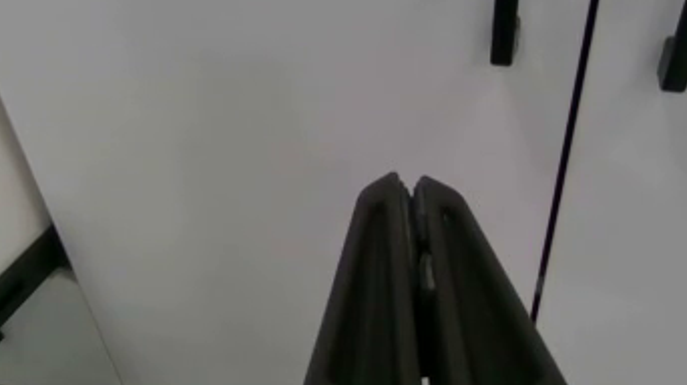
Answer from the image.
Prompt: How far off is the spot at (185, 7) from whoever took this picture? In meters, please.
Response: 0.382 m.

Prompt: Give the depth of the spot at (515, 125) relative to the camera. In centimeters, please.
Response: 36.0 cm.

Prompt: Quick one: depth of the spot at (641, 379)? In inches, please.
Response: 17.3 in.

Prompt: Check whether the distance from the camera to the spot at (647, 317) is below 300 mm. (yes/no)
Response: No.

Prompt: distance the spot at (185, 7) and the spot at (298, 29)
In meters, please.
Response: 0.069 m.

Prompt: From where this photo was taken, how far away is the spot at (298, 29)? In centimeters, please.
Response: 36.7 cm.

